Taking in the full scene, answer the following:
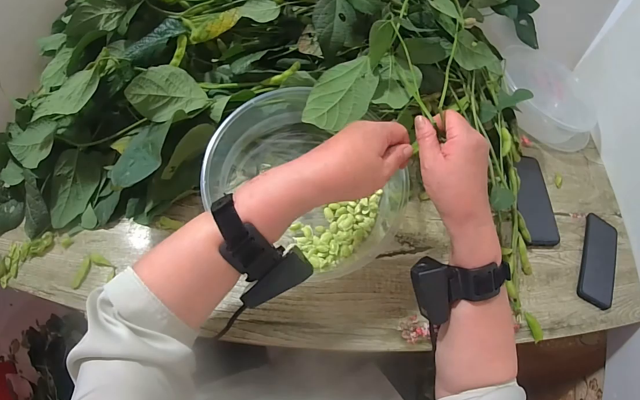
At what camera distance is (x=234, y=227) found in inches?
11.08

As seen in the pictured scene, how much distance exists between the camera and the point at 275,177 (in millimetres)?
287

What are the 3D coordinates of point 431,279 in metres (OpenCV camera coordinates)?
(0.111, 0.080, 0.338)

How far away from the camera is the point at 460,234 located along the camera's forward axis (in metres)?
0.322

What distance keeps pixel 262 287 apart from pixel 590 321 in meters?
0.497

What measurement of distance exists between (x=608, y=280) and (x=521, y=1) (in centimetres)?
56.3

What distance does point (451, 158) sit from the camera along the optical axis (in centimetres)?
32.0

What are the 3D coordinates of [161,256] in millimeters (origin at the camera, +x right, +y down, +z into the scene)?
(-130, 46, 270)

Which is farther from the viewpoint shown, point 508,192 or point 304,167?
point 508,192

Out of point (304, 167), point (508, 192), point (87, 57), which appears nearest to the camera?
point (304, 167)

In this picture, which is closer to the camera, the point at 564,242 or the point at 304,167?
the point at 304,167

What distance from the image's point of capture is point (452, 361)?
34.2 centimetres

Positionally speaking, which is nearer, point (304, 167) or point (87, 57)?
point (304, 167)

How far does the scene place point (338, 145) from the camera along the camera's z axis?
0.300 meters

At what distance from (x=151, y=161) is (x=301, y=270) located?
21.8 centimetres

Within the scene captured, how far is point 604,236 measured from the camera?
0.481m

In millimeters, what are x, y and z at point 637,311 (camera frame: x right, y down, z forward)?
(564, 209, 425)

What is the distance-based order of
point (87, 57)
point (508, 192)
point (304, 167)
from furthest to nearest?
point (87, 57) → point (508, 192) → point (304, 167)

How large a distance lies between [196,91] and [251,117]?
0.088 metres

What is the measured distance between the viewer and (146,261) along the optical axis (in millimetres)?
271

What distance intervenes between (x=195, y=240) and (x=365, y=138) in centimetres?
16.7

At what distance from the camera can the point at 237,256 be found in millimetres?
282

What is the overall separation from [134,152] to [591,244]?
0.705 metres
